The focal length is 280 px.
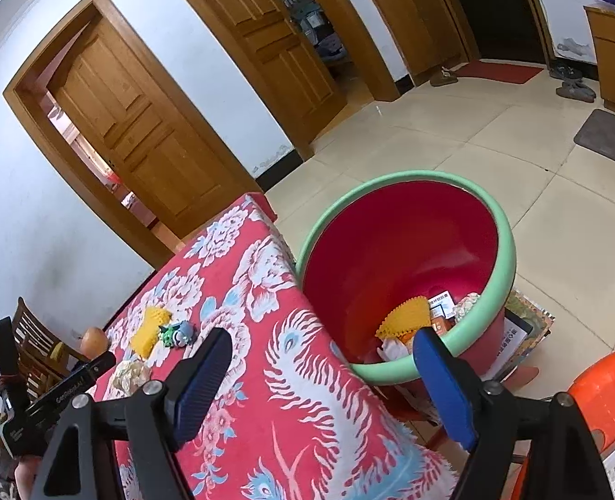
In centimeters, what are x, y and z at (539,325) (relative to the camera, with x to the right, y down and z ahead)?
(35.9, 11.5, 31.6)

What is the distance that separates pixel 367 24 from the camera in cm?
156.5

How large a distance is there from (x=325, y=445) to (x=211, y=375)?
0.114 m

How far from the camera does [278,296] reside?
27.5 cm

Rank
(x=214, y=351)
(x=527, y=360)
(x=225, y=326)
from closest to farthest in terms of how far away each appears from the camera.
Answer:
(x=214, y=351) → (x=225, y=326) → (x=527, y=360)

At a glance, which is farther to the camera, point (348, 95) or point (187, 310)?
point (348, 95)

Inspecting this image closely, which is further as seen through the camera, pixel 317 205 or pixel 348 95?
pixel 348 95

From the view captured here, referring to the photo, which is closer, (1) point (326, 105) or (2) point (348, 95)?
(1) point (326, 105)

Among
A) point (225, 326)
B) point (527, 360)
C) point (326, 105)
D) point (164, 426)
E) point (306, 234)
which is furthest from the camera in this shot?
point (326, 105)

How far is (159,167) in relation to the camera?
1.891m

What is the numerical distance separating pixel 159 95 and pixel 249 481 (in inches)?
82.41

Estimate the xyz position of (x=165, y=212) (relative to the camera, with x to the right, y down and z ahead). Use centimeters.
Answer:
(-119.9, -31.8, 214.6)

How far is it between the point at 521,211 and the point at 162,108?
2.115 meters

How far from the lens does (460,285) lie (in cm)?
41.0

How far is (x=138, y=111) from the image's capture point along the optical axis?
1580mm

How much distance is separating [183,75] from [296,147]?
938mm

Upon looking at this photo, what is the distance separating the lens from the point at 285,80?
1921 mm

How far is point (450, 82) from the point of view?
1678mm

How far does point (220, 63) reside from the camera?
1.417 metres

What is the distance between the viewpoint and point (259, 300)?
0.288 meters

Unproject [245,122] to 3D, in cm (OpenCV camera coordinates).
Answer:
(-41.2, -83.0, 167.1)

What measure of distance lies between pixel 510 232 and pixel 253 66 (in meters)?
1.828

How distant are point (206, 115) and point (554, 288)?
75.33 inches
